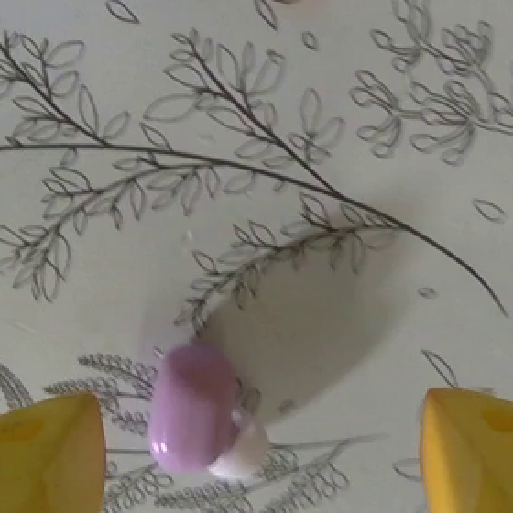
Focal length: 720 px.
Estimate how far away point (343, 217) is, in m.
0.131
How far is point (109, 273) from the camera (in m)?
0.124
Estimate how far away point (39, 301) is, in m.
0.123
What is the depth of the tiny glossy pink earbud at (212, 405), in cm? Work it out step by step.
Physical size ~ 2.0 cm
Edges: (205, 469), (218, 351)
Apparent size = sqrt((218 - 205)**2 + (469 - 351)**2) = 119 px
Depth = focal length * physical size / apparent size = 720 * 2.0 / 119 = 12.1 cm
